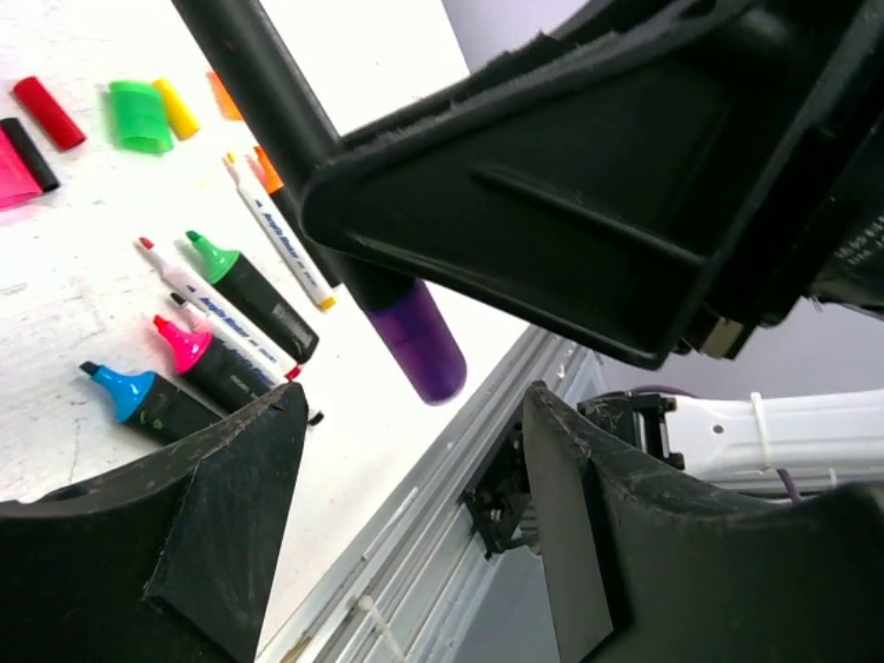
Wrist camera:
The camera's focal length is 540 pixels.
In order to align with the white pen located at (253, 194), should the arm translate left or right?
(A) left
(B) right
(A)

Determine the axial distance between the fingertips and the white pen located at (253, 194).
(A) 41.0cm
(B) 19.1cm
(B)

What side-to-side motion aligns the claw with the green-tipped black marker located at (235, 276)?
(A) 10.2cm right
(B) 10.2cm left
(B)

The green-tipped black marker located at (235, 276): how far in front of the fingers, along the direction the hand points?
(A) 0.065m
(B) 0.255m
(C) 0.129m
(C)

